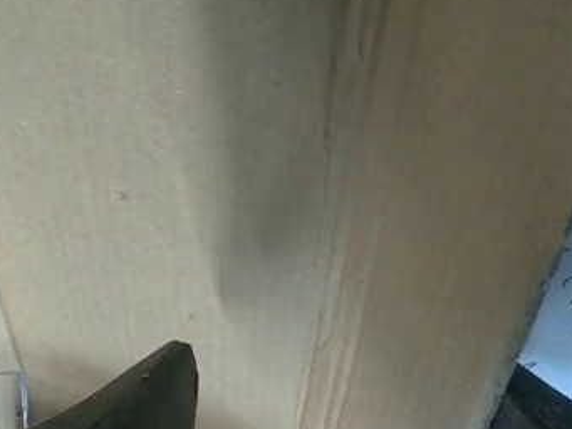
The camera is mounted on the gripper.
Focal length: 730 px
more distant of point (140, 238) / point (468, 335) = point (140, 238)
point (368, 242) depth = 13.1 cm
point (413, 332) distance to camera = 12.7 cm
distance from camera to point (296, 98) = 13.2 cm
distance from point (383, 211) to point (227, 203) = 3.8 cm
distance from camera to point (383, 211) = 12.5 cm
